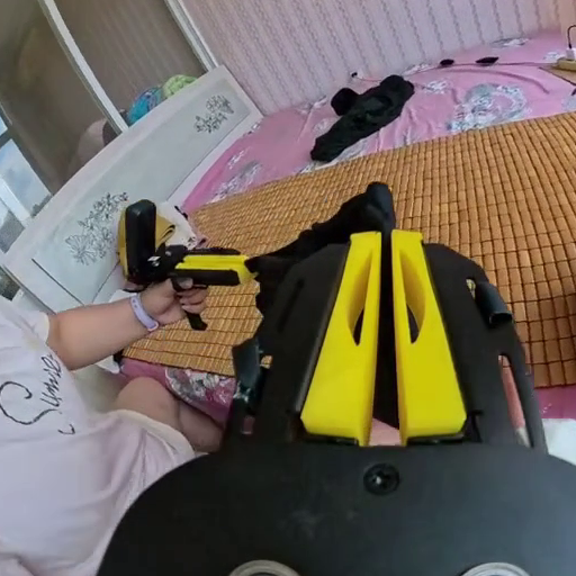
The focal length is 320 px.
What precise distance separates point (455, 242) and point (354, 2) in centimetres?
166.7

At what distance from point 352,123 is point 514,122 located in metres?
0.660

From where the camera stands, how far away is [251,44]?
1.709 metres

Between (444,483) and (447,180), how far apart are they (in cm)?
89.1

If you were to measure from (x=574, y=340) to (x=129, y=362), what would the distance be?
1.257 m

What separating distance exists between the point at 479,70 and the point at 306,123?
96.7cm

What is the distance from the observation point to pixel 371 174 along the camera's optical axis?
96.3 centimetres

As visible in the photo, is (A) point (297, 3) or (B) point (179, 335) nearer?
(B) point (179, 335)

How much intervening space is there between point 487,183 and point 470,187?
47 mm

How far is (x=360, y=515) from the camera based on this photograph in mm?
45

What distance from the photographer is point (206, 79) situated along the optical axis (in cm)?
179.3

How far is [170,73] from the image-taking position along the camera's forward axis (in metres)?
1.860

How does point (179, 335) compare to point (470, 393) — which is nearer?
point (470, 393)

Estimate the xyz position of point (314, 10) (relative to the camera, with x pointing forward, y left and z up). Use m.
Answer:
(1.424, -0.043, 1.611)

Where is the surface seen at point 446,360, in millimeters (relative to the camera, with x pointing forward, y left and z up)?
(67, -35, -18)

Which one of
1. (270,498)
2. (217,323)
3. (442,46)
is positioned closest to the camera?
(270,498)

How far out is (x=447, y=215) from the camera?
0.693 metres

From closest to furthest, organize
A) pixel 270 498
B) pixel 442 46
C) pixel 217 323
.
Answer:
1. pixel 270 498
2. pixel 217 323
3. pixel 442 46

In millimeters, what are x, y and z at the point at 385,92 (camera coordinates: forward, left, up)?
(1229, -411, 898)

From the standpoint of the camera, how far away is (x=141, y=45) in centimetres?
174.0

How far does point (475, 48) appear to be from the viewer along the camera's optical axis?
1213 mm

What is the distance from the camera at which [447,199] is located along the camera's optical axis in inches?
28.43

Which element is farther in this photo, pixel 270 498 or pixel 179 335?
pixel 179 335
